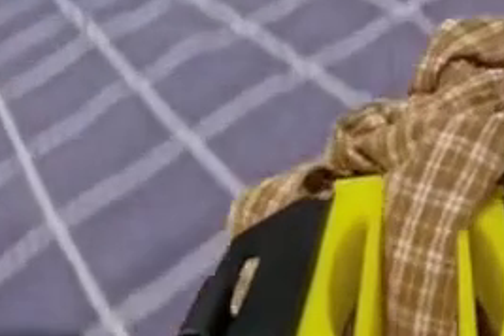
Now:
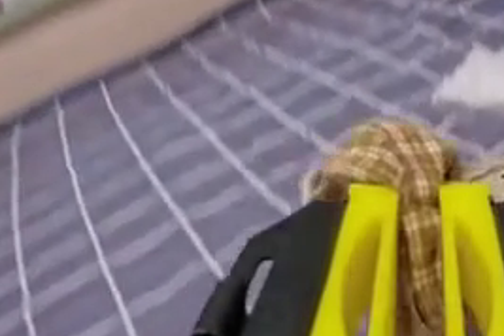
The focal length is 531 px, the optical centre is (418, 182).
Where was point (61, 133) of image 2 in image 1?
out of view
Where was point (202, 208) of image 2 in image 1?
[123, 23]
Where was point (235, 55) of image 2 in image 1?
out of view
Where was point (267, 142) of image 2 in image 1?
out of view
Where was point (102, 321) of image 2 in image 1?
out of view
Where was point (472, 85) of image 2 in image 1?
out of view
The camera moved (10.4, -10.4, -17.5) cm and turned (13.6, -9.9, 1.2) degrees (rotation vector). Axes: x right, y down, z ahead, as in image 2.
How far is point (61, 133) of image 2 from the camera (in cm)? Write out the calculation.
Same point in image 1: out of view, so can't triangulate
Depth ≈ 143.6 cm
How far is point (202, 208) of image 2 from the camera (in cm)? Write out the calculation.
Same point in image 1: (123, 23)
Lens distortion: too large to triangulate
Depth ≈ 101.5 cm
